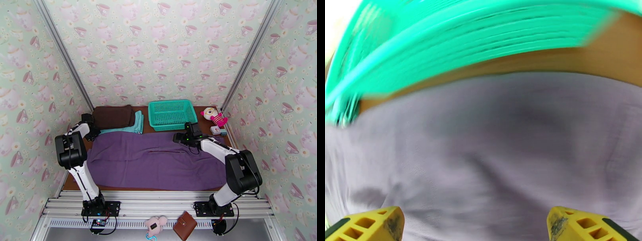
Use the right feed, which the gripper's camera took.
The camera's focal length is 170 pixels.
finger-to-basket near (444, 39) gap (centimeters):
12
